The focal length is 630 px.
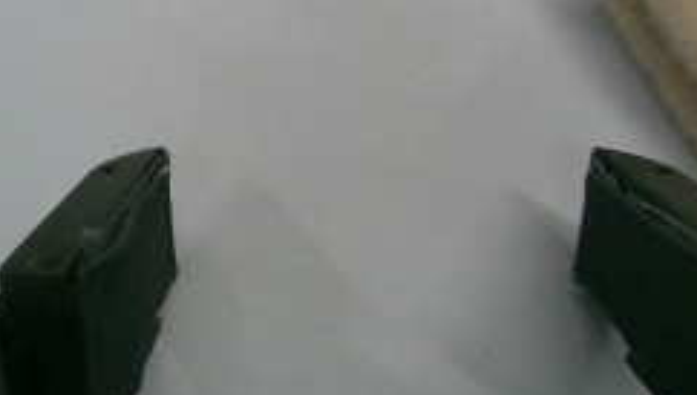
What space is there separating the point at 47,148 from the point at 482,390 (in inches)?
3.48

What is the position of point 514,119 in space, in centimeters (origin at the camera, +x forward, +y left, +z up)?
(12.2, -3.2, 1.5)

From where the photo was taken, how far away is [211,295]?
0.106m

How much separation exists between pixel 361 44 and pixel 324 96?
0.050 ft

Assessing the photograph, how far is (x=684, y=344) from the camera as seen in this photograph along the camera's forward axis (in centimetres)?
7.2

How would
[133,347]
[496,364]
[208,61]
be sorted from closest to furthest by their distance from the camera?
[133,347]
[496,364]
[208,61]

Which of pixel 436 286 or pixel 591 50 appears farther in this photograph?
pixel 591 50

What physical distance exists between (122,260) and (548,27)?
3.99 inches

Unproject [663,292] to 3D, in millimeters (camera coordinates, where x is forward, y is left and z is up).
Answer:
(75, -37, -11)

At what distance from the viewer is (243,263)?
0.355 ft

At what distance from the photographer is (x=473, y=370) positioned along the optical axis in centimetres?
10.2

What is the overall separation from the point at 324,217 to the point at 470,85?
0.041 metres

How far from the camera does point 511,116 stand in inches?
4.82

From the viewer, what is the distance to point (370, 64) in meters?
0.126

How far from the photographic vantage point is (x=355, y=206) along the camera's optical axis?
113 millimetres

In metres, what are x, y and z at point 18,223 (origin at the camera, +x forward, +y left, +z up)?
(0.110, 0.059, -0.005)

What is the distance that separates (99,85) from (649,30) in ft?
0.351

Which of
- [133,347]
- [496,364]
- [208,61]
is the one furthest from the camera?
[208,61]

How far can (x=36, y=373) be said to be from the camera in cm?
6.4

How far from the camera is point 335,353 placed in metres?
0.103

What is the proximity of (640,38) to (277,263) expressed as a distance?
0.081m

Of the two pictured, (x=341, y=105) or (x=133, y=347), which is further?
(x=341, y=105)
